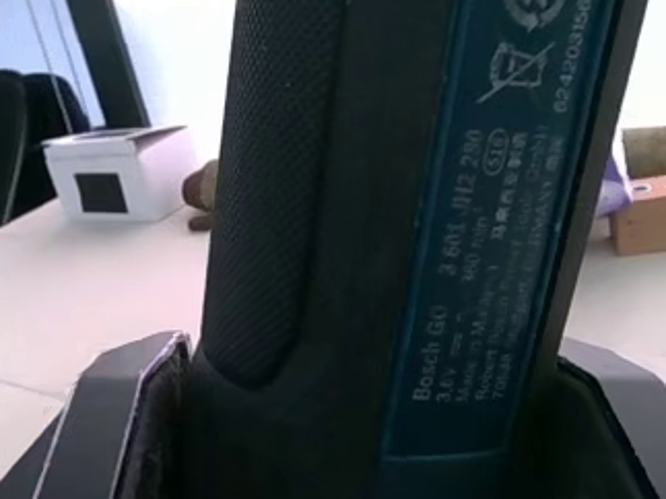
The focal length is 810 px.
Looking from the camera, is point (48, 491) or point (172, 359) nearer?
point (48, 491)

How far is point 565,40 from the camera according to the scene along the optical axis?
0.065m

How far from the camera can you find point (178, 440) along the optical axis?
0.082 meters

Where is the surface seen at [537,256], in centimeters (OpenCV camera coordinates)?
(1.7, 0.1, 6.8)

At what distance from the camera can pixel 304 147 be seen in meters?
0.067

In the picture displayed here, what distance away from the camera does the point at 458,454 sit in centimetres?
7.1

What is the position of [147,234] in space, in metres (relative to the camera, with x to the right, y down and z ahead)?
(-0.150, -0.012, 0.650)

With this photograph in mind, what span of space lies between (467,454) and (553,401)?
0.012 m

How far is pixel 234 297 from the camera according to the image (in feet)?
0.237

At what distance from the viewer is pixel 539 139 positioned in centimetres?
6.6

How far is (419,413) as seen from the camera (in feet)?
0.227

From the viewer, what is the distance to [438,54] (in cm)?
6.3

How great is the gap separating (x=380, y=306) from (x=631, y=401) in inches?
0.97

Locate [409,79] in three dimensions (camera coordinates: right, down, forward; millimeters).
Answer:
(6, -13, 63)

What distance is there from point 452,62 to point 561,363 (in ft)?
0.107

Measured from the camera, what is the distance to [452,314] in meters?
0.067

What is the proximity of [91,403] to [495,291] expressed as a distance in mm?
37

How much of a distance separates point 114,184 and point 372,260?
668mm

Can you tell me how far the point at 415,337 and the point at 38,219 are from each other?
0.732 meters
